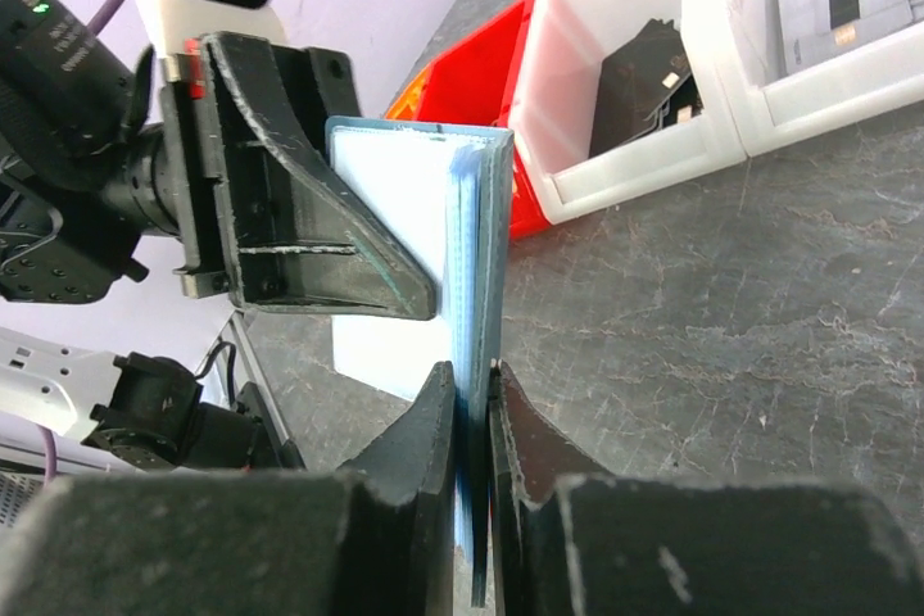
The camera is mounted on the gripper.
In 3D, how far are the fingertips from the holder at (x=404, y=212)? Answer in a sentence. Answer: Right now, the holder at (x=404, y=212) is 6.9 cm from the gripper tips.
